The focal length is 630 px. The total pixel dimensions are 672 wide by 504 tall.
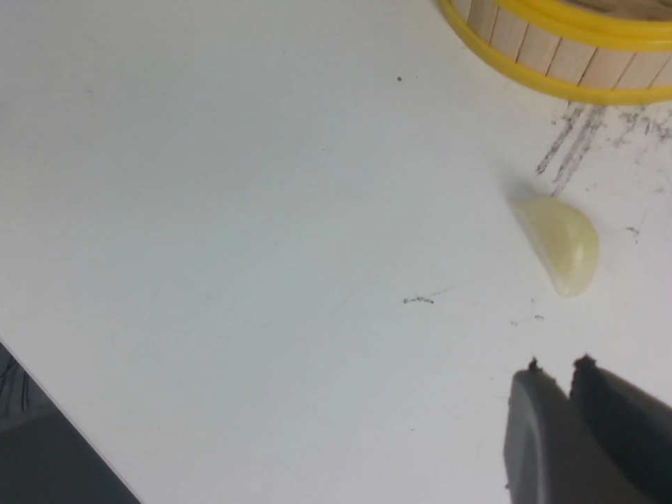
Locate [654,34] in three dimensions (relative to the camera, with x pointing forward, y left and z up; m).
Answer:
(0.319, -0.155, 0.106)

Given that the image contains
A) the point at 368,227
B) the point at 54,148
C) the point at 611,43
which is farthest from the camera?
the point at 54,148

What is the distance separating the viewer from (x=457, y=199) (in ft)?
1.212

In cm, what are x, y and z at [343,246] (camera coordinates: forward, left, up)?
(36.7, -0.4, 0.3)

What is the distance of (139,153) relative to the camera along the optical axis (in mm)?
396

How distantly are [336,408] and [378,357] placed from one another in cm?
3.6

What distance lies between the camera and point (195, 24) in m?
0.421

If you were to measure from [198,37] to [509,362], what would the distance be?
28.1cm

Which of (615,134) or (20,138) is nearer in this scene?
(615,134)

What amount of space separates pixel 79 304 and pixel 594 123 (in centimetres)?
31.9

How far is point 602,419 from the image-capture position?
0.095 metres

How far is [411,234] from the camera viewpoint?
36.5 centimetres

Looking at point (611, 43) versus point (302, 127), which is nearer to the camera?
point (611, 43)

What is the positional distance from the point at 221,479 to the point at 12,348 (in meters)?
0.148

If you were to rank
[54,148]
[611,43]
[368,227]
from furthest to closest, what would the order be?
1. [54,148]
2. [368,227]
3. [611,43]

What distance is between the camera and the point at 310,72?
40.2cm

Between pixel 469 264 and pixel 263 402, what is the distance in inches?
5.41

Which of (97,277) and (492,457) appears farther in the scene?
(97,277)

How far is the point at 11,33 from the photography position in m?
0.433

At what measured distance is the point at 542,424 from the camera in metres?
0.092

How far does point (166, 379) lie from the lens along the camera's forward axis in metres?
0.353

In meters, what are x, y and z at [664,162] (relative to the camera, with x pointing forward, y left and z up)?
(0.365, -0.183, 0.050)

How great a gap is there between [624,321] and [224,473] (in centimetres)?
22.6
